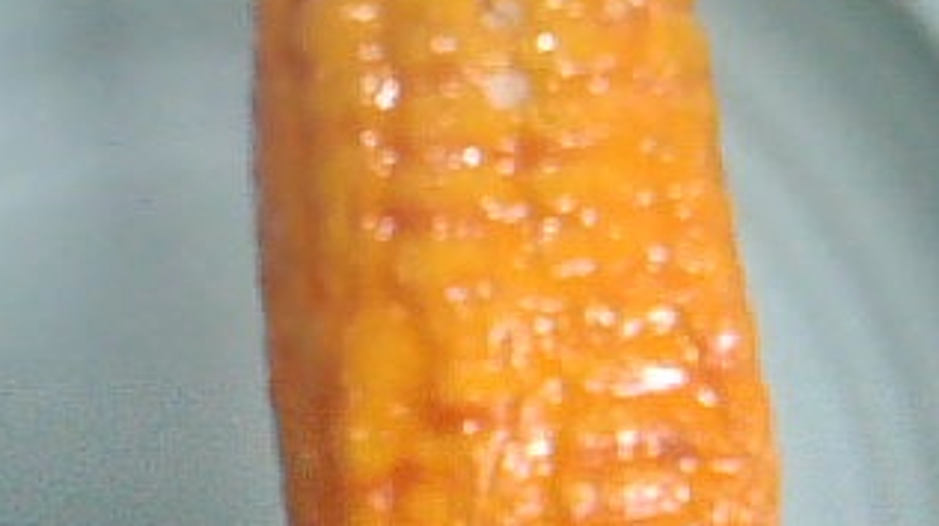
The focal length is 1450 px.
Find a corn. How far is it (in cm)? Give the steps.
Pixel: (524, 423)
Endpoints: (285, 495), (770, 446)
Size in pixels = sqrt((770 - 285)^2 + (495 - 446)^2) = 487 px
Physical size: about 3.2 cm
Distance from the camera = focal length * physical size / size in pixels = 1450 * 3.2 / 487 = 9.5 cm
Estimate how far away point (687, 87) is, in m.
0.10
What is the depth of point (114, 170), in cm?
15.9
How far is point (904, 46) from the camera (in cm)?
15.4
